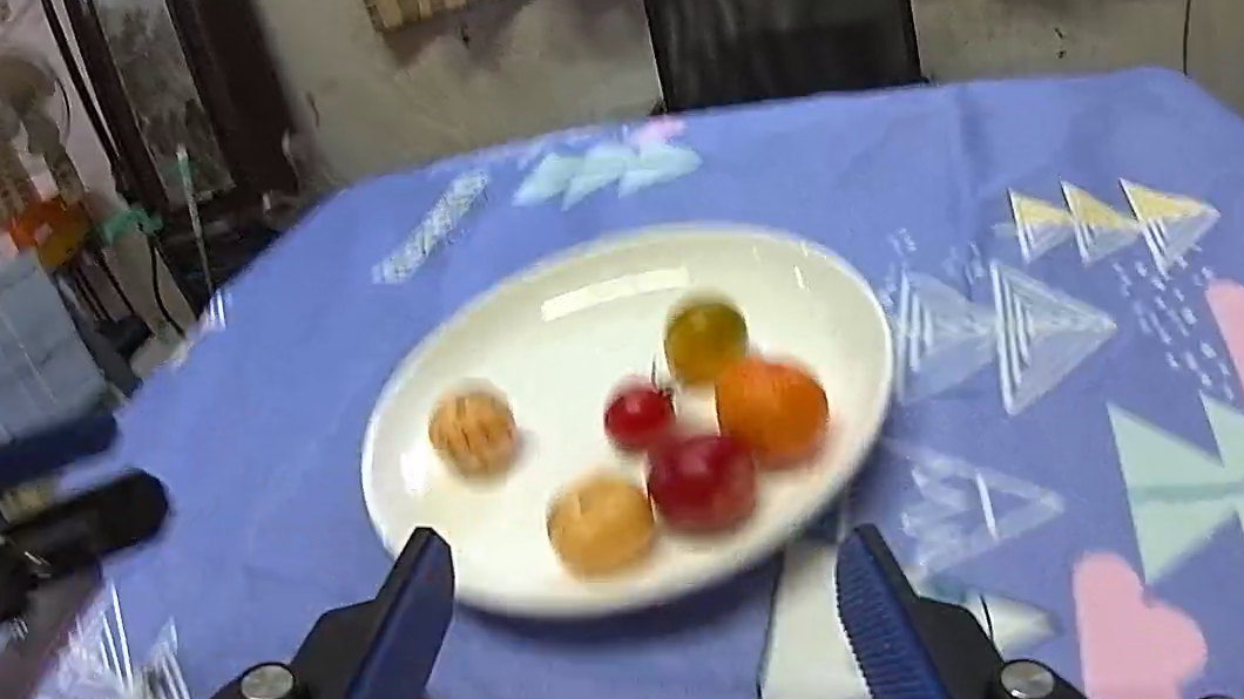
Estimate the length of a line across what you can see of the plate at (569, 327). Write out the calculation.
Physical span ~ 24.5 cm
Edges: (370, 515), (888, 327)
Span in pixels = sqrt((888 - 370)**2 + (515 - 327)**2) = 551 px
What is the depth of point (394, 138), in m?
1.60
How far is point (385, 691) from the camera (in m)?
0.08
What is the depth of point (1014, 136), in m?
0.46
